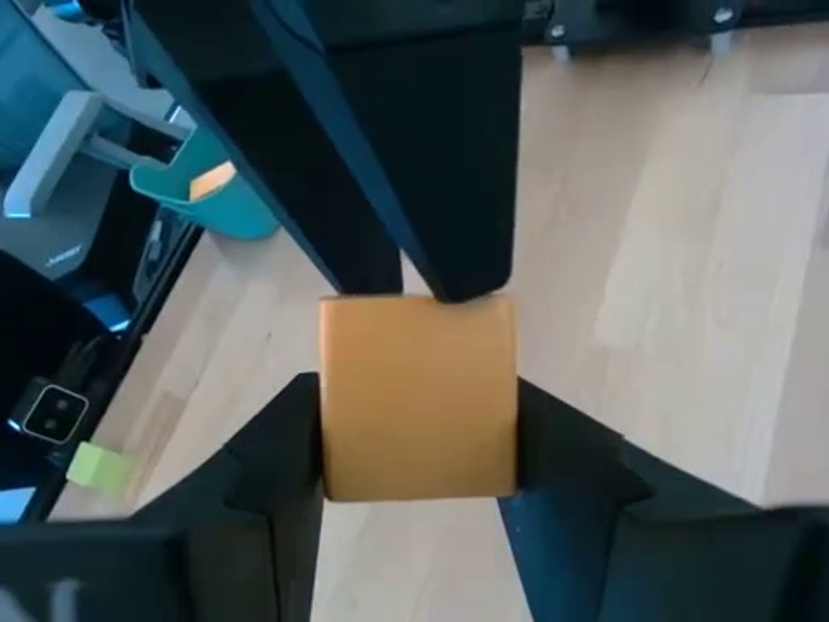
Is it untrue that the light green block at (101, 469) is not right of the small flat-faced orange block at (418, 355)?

No.

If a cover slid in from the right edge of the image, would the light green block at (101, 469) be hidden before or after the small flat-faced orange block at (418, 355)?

After.

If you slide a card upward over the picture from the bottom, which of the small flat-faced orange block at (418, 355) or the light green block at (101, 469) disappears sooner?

The light green block.

